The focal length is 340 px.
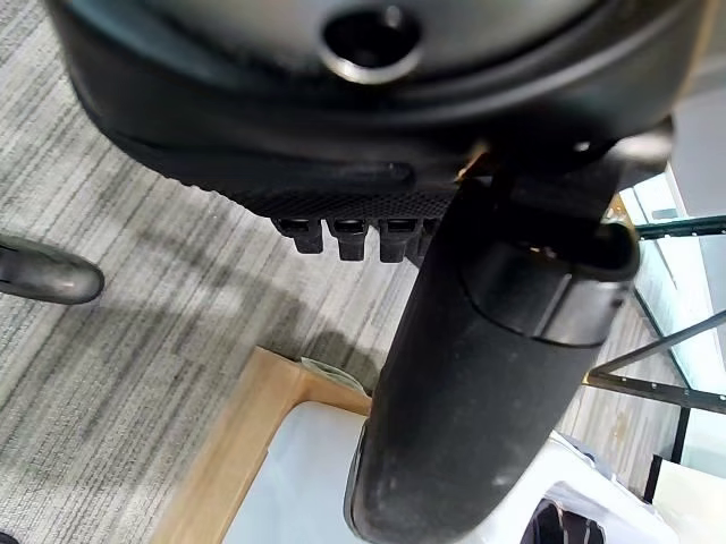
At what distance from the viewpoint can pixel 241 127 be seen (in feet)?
0.168

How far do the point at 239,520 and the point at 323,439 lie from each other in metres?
0.153

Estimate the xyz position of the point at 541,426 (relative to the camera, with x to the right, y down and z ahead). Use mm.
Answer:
(34, 29, 71)

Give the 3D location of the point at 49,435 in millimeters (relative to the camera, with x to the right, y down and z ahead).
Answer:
(-413, 187, 427)

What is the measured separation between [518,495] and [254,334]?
1.532ft

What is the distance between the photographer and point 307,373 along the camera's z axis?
1.419 ft

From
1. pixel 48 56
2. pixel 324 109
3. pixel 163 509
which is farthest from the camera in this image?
pixel 163 509

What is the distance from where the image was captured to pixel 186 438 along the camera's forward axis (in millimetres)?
508

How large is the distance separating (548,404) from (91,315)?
0.556m

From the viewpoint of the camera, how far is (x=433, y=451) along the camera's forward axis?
0.248 ft

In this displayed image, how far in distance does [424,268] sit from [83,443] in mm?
583

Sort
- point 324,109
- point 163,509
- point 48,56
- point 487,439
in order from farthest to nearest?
point 163,509
point 48,56
point 487,439
point 324,109

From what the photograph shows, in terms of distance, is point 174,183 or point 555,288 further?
point 174,183

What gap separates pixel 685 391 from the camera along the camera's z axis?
709 mm

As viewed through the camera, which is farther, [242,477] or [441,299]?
[242,477]

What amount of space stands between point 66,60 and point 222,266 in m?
0.518

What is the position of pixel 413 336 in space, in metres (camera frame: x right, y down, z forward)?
(0.007, 0.010, 0.072)

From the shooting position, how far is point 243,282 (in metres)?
0.546

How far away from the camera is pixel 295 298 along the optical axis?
0.595 m

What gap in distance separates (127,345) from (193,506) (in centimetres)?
23.8

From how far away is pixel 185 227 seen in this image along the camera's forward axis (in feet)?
1.642

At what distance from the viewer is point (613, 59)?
41 mm

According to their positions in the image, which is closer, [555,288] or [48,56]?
[555,288]
